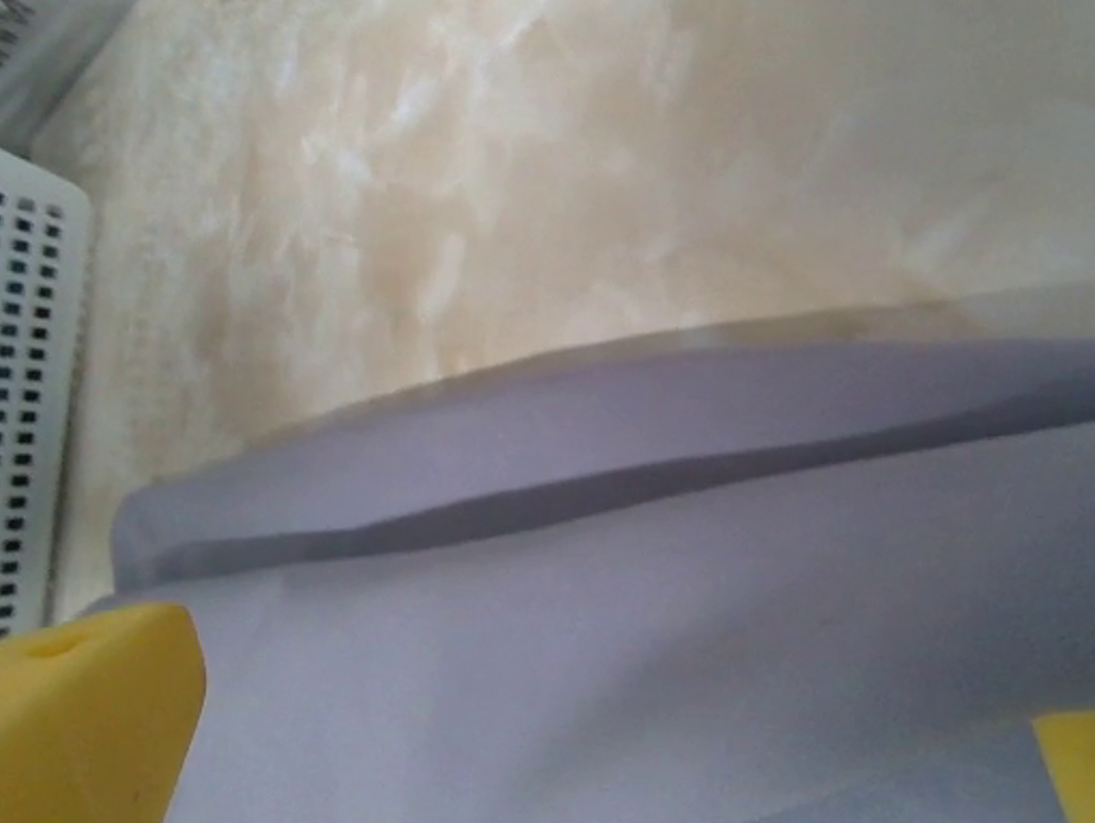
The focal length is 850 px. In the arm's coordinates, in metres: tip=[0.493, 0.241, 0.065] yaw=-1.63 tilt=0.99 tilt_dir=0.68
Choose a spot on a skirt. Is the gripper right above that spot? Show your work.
Skirt: at (739, 598)
Where the gripper would land: (827, 611)
Gap right in the image ~ -0.017 m
Gap up in the image ~ 0.001 m
Image right, in the arm's axes = (cos(yaw), sin(yaw)) = (cos(-1.63), sin(-1.63)) = (-0.059, -0.998)
Image up, in the arm's axes = (-sin(yaw), cos(yaw)) = (0.998, -0.059)
Move = gap right * image right + gap up * image up = -0.017 * (-0.059, -0.998) + 0.001 * (0.998, -0.059) = (0.002, 0.017) m
New position = tip + move = (0.493, 0.241) + (0.002, 0.017) = (0.495, 0.258) m
Distance to move = sqrt(0.002**2 + 0.017**2) = 0.017 m
Lined up (within 0.02 m)? 0.017 < 0.02, so yes
